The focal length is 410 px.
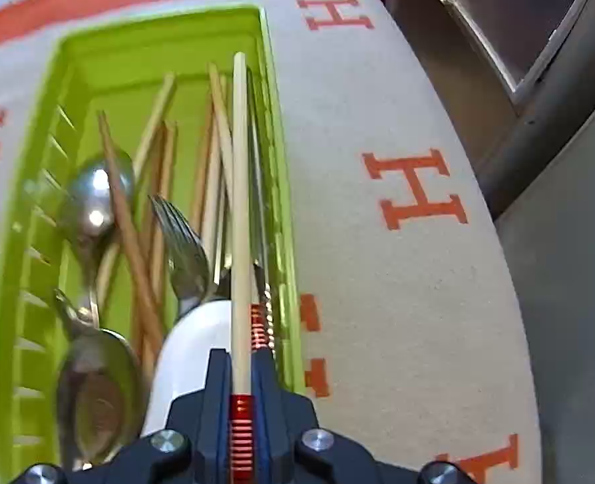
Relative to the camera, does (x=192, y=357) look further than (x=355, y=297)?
No

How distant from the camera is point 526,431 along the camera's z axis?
0.514ft

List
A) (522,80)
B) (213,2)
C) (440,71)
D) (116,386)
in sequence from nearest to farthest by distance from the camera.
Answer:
(116,386) < (213,2) < (522,80) < (440,71)

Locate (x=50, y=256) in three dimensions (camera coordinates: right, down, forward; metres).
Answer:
(-0.110, 0.006, 0.158)

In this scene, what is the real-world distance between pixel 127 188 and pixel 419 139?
15.5 centimetres

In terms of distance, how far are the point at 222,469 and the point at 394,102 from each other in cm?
21.1

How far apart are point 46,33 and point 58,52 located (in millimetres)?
119

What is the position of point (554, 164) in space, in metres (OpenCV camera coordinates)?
(0.391, -0.117, 0.516)

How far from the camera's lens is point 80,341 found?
0.13 meters

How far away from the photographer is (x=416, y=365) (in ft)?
0.55

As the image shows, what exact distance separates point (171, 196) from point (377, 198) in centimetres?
10.1

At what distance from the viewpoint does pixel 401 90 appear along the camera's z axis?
0.23 meters

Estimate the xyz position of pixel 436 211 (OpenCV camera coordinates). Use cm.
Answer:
(7.0, -1.6, 19.7)

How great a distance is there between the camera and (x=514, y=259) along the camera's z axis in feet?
2.09

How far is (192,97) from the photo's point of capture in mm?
216

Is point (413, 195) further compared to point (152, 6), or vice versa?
point (152, 6)

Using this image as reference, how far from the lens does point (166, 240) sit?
0.542ft

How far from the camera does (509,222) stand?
2.113 feet

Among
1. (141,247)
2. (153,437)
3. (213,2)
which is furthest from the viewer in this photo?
(213,2)

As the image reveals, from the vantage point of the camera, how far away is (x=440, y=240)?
0.19 m

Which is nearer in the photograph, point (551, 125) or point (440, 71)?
point (551, 125)

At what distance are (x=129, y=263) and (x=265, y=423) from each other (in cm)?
9.8

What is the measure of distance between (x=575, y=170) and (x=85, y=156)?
22.86 inches
